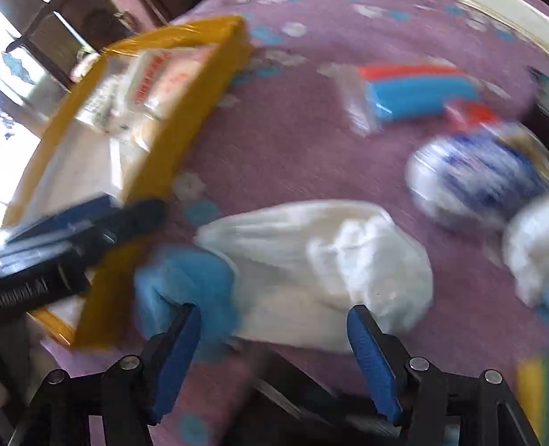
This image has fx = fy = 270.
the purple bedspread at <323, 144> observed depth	15.9 centimetres
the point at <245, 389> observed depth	11.6 centimetres
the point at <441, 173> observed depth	10.6 centimetres
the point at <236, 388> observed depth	11.8 centimetres
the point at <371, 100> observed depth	15.2 centimetres
